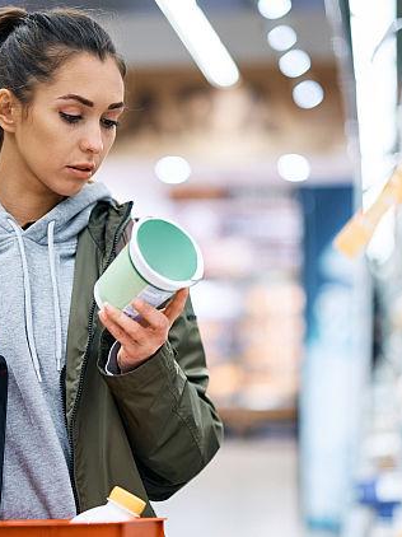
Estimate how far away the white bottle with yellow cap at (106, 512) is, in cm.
135.3
